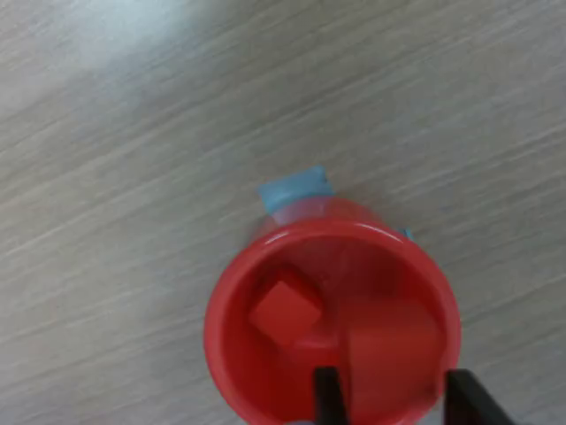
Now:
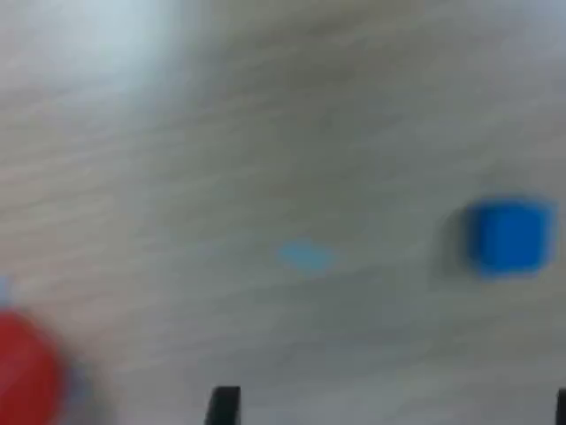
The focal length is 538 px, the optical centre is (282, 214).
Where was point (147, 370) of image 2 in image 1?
[479, 229]
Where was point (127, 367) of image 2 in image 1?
[458, 230]
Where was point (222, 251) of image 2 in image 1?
[547, 85]
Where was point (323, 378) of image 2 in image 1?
out of view
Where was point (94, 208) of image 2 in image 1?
[408, 68]
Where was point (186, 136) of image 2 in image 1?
out of view
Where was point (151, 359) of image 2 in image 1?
[482, 217]
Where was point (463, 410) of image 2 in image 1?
out of view
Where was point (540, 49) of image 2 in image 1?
out of view
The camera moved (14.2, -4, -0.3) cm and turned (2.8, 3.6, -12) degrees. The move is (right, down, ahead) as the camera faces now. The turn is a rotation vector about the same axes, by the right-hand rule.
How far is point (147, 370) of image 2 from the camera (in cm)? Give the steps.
Same point in image 1: (479, 229)
Lens distortion: small
Corrected for the turn = (479, 229) rotated by (-2.8, -3.6, 12) degrees = (433, 291)
Shift in x = 433 - 147 = 286 px
Pixels from centre = 433 - 282 = 151 px
Depth = (focal length * move right - pixels from centre * move ahead) / shift = (538 * 14.2 - 151 * (-0.3)) / 286 = (7639.6 - (-45.3)) / 286 = 7684.9 / 286 = 26.9 cm
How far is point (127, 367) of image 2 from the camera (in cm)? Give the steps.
Same point in image 1: (458, 230)
Lens distortion: small
Corrected for the turn = (458, 230) rotated by (-2.8, -3.6, 12) degrees = (412, 288)
Shift in x = 412 - 127 = 285 px
Pixels from centre = 412 - 282 = 130 px
Depth = (focal length * move right - pixels from centre * move ahead) / shift = (538 * 14.2 - 130 * (-0.3)) / 285 = (7639.6 - (-39)) / 285 = 7678.6 / 285 = 26.9 cm
